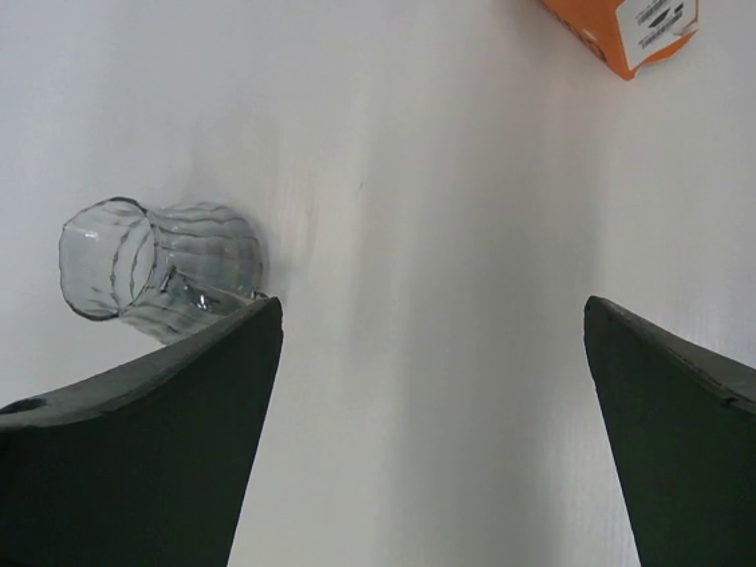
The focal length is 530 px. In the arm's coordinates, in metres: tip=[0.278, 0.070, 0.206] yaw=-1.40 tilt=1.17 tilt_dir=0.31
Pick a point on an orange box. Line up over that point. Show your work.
Orange box: pixel (633, 10)
Where the gripper would land: (525, 349)
Gap right in the picture ~ 0.073 m
Gap up in the picture ~ 0.159 m
Picture right, in the arm's axes = (cos(yaw), sin(yaw)) = (cos(-1.40), sin(-1.40)) = (0.170, -0.985)
Picture up, in the arm's axes = (-sin(yaw), cos(yaw)) = (0.985, 0.170)
Move = gap right * picture right + gap up * picture up = 0.073 * (0.170, -0.985) + 0.159 * (0.985, 0.170) = (0.169, -0.045) m
Goal = tip + move = (0.278, 0.070) + (0.169, -0.045) = (0.447, 0.025) m
Length of the move = sqrt(0.169**2 + (-0.045)**2) = 0.175 m
Already lined up (within 0.02 m)? 0.175 >= 0.02, so no
